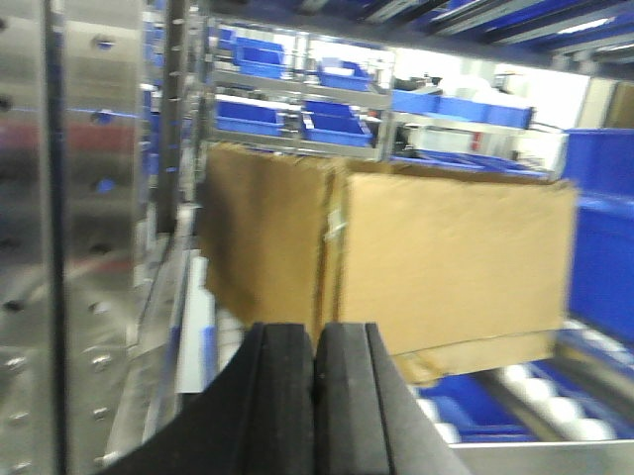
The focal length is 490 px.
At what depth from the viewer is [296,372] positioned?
0.088m

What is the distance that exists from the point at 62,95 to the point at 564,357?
0.560 m

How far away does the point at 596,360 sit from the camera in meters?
0.516

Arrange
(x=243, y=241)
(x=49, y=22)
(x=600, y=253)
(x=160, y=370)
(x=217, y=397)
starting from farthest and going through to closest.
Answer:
(x=600, y=253), (x=243, y=241), (x=160, y=370), (x=49, y=22), (x=217, y=397)

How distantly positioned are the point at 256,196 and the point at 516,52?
2.909 feet

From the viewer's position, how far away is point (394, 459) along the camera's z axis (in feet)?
0.221

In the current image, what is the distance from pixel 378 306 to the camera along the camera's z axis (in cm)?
42.6

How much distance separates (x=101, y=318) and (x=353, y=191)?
21.5 cm

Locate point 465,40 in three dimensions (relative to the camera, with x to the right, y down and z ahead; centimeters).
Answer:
(34.9, -38.5, 107.8)

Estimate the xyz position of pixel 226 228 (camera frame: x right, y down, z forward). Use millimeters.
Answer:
(-95, 15, 585)

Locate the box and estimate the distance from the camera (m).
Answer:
(436, 262), 0.454 m

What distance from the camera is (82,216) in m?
0.342

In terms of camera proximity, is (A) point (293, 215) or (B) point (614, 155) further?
(B) point (614, 155)

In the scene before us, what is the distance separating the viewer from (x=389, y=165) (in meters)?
0.508

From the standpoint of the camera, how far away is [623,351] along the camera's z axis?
0.563 metres

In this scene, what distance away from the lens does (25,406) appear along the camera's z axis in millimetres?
368

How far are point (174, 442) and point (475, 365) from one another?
0.496 metres

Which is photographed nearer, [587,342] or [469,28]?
[587,342]
